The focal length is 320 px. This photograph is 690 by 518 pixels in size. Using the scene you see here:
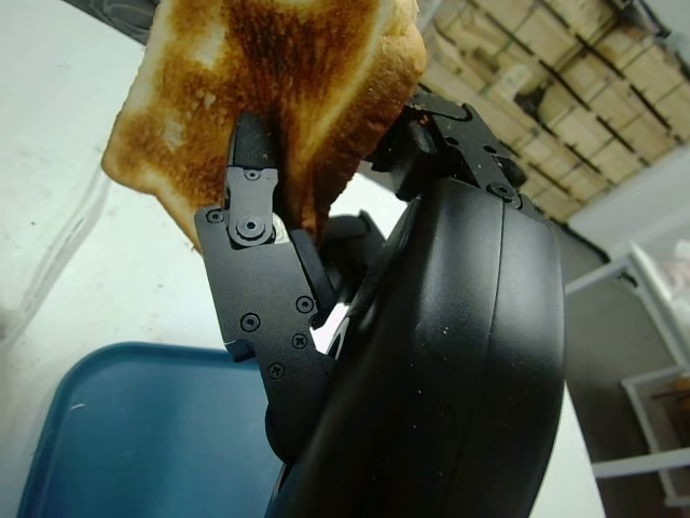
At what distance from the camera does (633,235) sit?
354.5cm

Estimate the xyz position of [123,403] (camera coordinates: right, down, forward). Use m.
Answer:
(-0.129, 0.092, 0.197)

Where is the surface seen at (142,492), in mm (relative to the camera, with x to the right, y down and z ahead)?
(-107, 134, 179)

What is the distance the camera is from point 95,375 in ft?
0.647

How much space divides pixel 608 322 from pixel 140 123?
425.6 centimetres

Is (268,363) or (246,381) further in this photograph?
(246,381)

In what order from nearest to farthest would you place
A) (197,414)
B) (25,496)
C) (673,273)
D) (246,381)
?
(25,496) → (197,414) → (246,381) → (673,273)

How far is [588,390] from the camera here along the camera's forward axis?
2350 mm

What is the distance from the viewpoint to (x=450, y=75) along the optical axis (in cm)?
291.8

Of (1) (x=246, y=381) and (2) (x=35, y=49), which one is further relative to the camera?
(2) (x=35, y=49)

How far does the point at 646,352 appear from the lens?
3.255 meters

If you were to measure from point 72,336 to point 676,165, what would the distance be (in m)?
4.228

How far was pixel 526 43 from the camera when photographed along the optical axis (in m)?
2.514

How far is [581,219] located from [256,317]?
4663mm

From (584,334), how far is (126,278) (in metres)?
3.554

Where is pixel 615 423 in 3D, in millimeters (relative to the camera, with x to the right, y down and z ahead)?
(2028, 1225, 2277)

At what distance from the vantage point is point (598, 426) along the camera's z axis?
7.091 feet

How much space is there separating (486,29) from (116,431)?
3.272 meters

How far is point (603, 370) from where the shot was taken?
8.567ft

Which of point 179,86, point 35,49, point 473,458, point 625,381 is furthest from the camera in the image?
point 625,381

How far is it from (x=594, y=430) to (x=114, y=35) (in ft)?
9.887

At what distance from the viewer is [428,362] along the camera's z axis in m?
0.055

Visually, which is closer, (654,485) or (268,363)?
(268,363)
